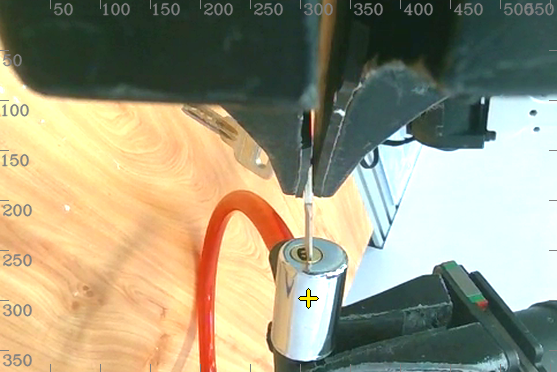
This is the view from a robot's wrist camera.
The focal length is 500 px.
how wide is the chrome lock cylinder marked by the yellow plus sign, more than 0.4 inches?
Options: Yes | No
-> Yes
